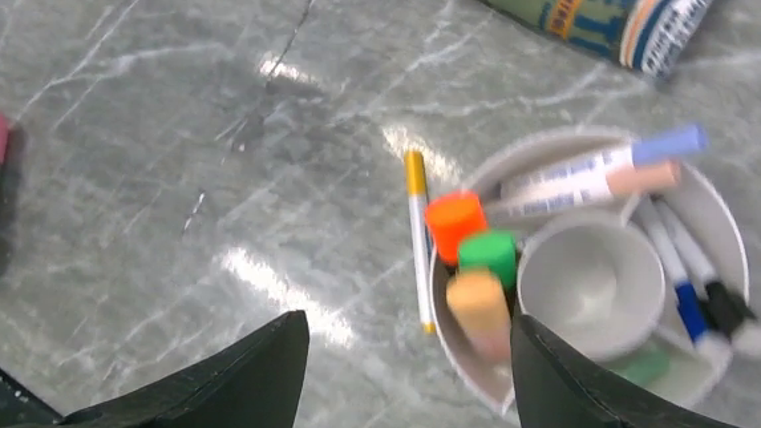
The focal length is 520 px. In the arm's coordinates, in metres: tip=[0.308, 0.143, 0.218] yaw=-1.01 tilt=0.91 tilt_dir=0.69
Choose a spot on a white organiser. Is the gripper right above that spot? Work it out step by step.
White organiser: at (731, 243)
Where the gripper would land: (444, 308)
Offset right in the picture ≈ 0.130 m
Offset up in the picture ≈ 0.029 m
Picture right, in the arm's axes = (cos(yaw), sin(yaw)) = (cos(-1.01), sin(-1.01)) = (0.532, -0.847)
Picture up, in the arm's axes = (-sin(yaw), cos(yaw)) = (0.847, 0.532)
Move = offset right × picture right + offset up × picture up = 0.130 × (0.532, -0.847) + 0.029 × (0.847, 0.532) = (0.094, -0.095) m
Goal = tip + move = (0.308, 0.143) + (0.094, -0.095) = (0.402, 0.048) m
Length of the move = √(0.094² + (-0.095)²) = 0.134 m
Lined up (within 0.02 m)? 0.134 ≥ 0.02, so no
